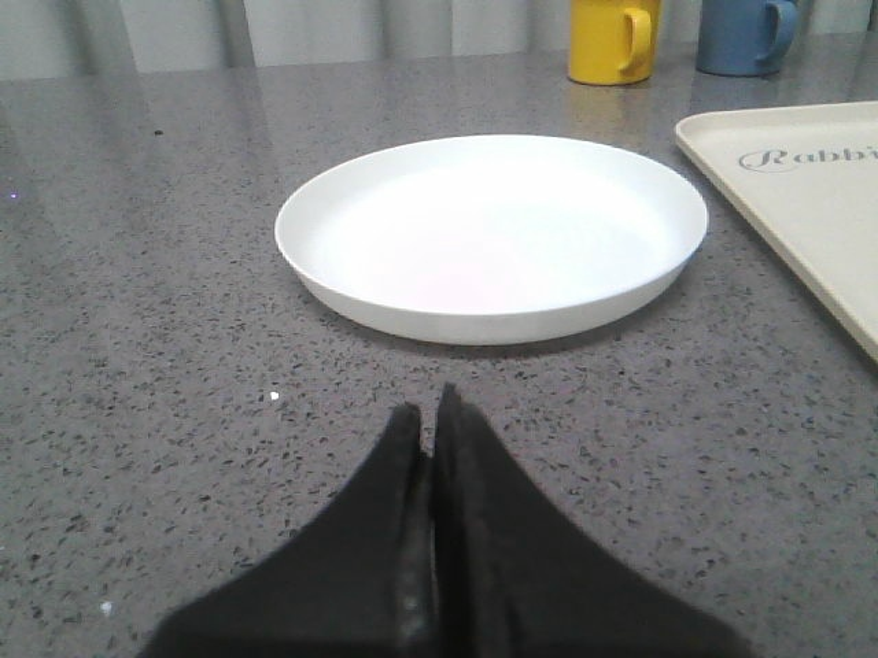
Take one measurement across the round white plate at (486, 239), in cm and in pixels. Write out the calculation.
True span ≈ 16.8 cm
Edges: (276, 239), (701, 239)
Span in pixels = 701 - 276 = 425 px
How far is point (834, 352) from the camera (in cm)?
22.4
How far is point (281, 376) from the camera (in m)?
0.231
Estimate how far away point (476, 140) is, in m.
0.381
